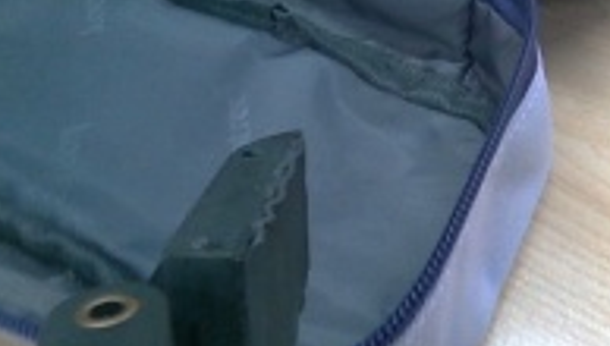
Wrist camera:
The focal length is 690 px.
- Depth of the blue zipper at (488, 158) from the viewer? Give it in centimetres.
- Around 13.2 centimetres
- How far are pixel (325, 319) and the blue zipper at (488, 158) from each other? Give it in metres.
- Around 0.053 metres
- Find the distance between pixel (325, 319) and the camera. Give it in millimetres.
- Around 156 millimetres
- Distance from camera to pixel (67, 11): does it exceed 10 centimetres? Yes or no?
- Yes
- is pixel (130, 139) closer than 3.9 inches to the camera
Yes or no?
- No
